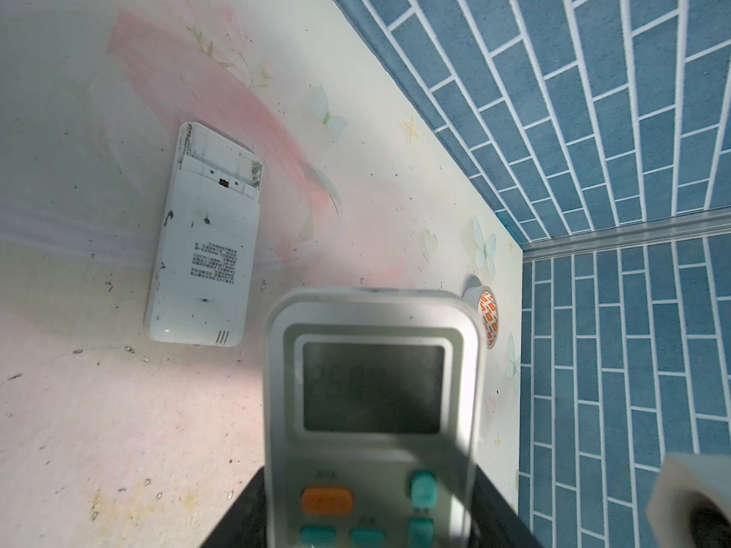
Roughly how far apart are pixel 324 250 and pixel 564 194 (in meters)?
0.526

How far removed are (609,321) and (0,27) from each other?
850mm

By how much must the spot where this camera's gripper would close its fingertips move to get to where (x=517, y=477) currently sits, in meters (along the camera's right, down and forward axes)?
(0.303, 0.321, 0.491)

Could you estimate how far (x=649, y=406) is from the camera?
0.543 meters

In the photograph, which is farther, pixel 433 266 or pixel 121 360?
pixel 433 266

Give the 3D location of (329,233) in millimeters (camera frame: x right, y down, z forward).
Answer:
(-34, -33, 289)

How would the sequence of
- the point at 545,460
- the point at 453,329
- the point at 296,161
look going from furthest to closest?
1. the point at 545,460
2. the point at 296,161
3. the point at 453,329

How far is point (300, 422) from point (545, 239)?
0.814 m

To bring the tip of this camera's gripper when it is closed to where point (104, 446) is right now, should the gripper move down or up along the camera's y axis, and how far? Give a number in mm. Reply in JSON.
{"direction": "down", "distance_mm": 26}

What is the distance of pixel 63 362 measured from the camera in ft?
0.490

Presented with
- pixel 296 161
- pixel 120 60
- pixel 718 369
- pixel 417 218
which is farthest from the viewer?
pixel 718 369

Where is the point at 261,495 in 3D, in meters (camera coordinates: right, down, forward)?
(-0.027, 0.054, 0.075)

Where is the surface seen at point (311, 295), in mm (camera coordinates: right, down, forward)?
(-13, 5, 73)

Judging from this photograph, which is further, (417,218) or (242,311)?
(417,218)

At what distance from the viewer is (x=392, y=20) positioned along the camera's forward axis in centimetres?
37.6

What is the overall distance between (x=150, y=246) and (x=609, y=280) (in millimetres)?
802

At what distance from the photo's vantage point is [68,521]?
14.0 cm

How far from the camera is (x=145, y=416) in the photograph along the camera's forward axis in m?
0.169

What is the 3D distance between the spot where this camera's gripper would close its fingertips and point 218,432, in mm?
149

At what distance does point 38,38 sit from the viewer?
16.3 centimetres

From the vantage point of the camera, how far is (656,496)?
3.72 inches

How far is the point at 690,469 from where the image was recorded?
3.32 inches

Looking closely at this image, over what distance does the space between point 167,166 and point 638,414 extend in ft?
2.565

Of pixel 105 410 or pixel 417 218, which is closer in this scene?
pixel 105 410

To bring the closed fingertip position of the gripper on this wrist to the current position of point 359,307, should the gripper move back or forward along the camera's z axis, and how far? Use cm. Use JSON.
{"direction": "back", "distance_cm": 1.7}

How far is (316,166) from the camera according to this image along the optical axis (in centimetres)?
28.8

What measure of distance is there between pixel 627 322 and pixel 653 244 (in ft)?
0.518
